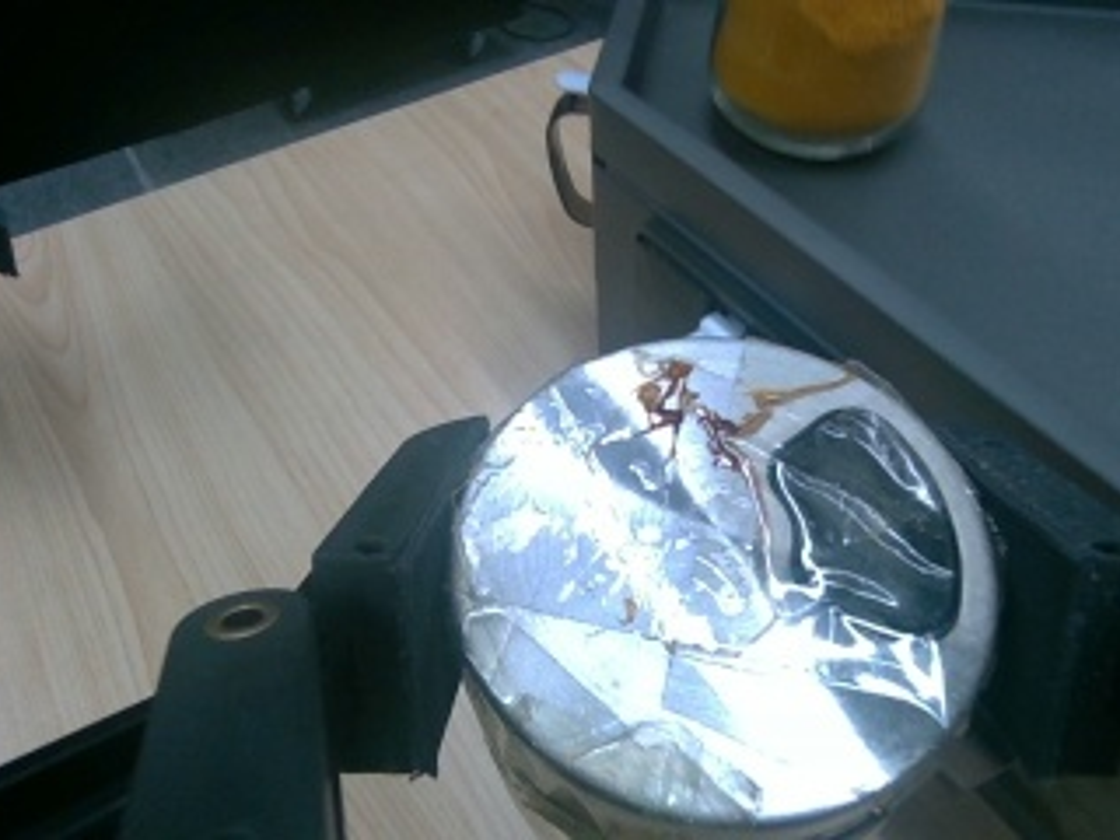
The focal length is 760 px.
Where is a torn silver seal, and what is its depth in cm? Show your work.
Pixel: (715, 579)
Edges: (456, 588), (995, 588)
Size in the image = 995 − 456 = 539 px
True size ≈ 5.1 cm
Distance from the camera = focal length × true size / size in the image = 760 × 5.1 / 539 = 7.2 cm
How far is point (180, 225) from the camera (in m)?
0.401
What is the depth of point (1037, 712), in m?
0.073
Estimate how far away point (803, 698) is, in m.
0.066
